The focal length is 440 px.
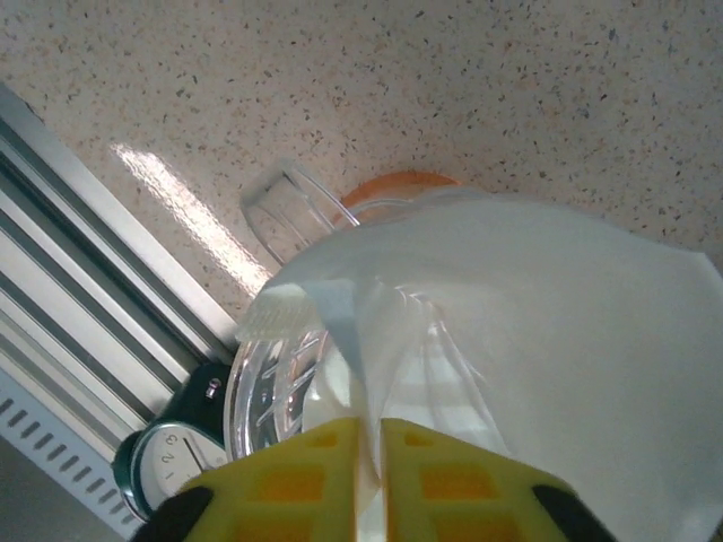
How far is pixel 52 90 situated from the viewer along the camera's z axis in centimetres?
23.2

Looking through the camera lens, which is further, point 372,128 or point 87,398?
point 87,398

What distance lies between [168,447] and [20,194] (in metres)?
0.17

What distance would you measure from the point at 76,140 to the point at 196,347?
134 mm

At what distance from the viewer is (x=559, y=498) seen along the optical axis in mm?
59

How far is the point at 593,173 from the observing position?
0.782ft

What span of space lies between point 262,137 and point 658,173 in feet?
0.70

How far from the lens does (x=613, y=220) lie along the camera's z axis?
0.24m

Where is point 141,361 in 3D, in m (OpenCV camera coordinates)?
(-0.138, 0.054, 0.274)

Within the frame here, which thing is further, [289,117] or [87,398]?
[87,398]

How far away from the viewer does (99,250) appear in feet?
0.84

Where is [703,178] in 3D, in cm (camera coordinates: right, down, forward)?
(18.5, -5.3, 23.8)

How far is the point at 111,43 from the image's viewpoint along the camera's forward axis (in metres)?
0.23

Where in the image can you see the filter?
(510, 339)

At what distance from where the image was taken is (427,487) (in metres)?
0.07

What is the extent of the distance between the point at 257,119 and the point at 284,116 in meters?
0.01

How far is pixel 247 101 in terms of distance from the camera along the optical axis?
9.12 inches
